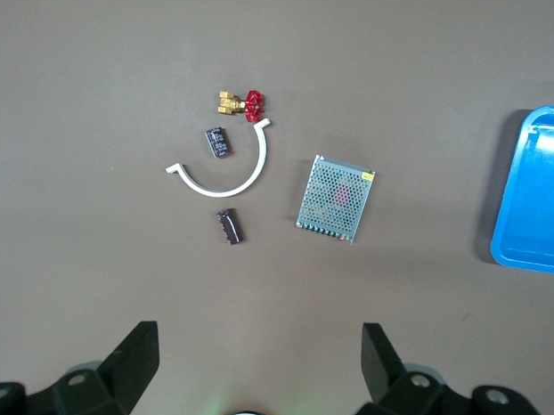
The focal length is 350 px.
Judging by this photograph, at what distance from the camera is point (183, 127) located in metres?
0.611

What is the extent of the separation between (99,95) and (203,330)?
475mm

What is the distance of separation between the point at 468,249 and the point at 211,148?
0.489 metres

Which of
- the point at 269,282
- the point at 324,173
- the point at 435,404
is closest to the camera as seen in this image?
the point at 435,404

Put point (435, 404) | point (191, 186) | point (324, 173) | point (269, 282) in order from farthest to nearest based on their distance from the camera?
point (269, 282)
point (191, 186)
point (324, 173)
point (435, 404)

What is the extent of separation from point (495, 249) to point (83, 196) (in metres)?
0.738

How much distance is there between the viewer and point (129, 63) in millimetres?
600

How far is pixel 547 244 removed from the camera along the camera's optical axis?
1.924ft

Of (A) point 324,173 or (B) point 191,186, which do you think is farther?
(B) point 191,186

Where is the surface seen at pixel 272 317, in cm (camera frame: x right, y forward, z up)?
(-0.7, 65.4, -21.0)

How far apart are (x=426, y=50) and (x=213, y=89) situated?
35.8cm

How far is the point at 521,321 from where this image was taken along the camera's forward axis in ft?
2.016

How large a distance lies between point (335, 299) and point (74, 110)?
58.5 centimetres

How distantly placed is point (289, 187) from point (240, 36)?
267mm

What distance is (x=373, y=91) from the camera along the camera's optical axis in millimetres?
573

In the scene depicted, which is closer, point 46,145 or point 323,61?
point 323,61

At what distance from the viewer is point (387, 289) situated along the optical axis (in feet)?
2.055

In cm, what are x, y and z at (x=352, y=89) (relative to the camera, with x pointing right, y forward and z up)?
(12.6, 57.6, 19.7)

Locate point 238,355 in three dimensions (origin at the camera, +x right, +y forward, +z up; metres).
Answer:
(-0.076, 0.674, -0.292)

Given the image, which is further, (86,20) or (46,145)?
(46,145)

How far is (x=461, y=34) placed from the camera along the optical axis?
0.548 meters

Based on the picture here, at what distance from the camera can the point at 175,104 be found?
23.84 inches

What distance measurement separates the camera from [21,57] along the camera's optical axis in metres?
0.614
